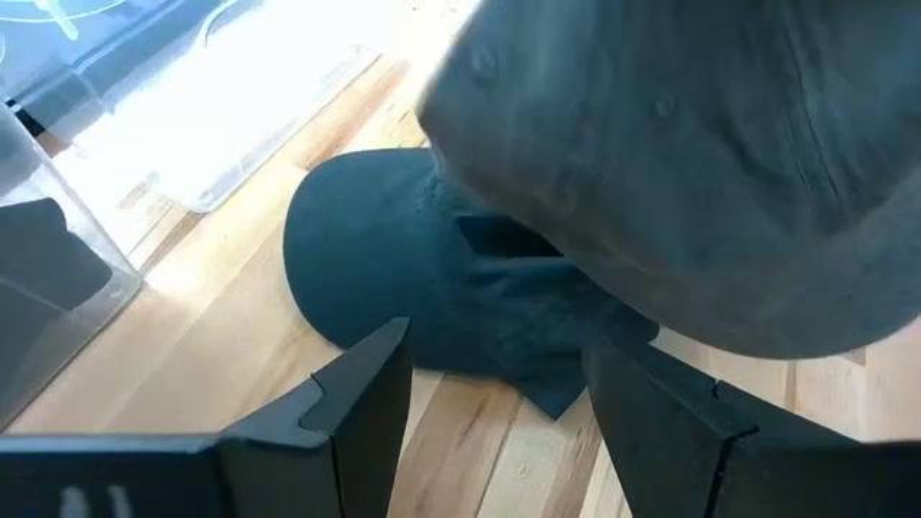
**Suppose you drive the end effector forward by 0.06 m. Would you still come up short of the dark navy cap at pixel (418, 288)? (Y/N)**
Y

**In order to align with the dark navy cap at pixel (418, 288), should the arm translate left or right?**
left

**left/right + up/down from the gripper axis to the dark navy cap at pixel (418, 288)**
left: 0.034 m, then down: 0.039 m

